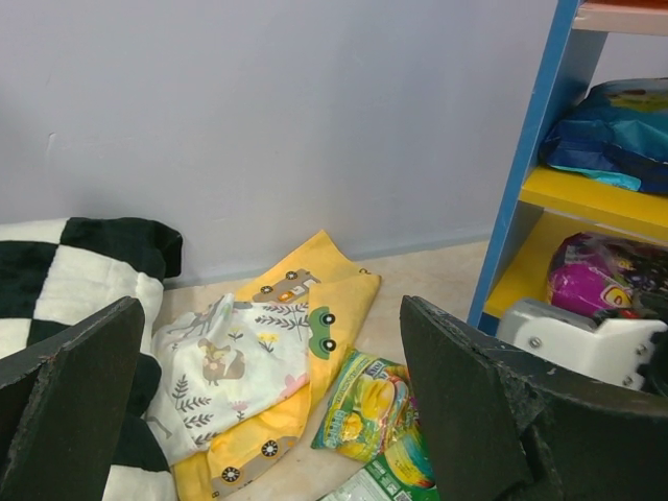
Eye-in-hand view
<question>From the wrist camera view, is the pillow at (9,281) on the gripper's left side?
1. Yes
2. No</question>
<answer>1. Yes</answer>
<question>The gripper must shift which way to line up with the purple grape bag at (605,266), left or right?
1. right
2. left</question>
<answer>1. right</answer>
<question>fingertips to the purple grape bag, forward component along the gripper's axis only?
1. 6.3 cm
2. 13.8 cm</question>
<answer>2. 13.8 cm</answer>
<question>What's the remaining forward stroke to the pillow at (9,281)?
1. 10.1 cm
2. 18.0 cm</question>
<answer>2. 18.0 cm</answer>
